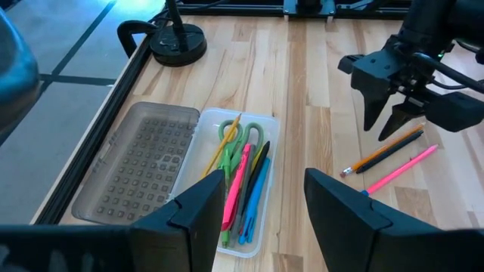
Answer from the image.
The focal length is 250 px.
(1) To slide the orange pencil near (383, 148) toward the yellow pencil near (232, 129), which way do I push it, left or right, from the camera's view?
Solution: left
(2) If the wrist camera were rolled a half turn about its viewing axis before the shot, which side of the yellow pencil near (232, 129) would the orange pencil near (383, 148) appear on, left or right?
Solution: left
